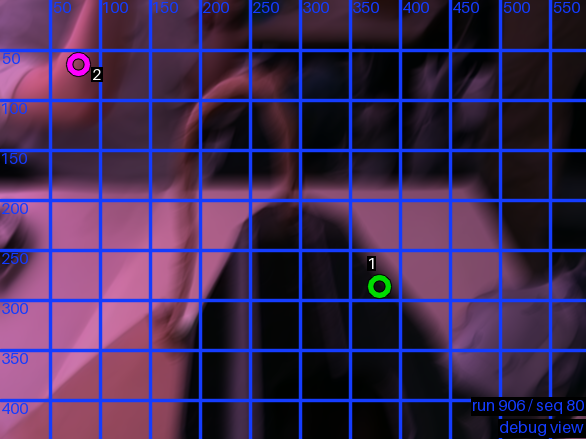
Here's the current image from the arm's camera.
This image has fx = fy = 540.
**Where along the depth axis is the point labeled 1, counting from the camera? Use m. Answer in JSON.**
{"result_m": 0.073}

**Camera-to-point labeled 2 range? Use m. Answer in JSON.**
{"result_m": 0.725}

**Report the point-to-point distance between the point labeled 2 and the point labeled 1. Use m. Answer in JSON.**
{"result_m": 0.756}

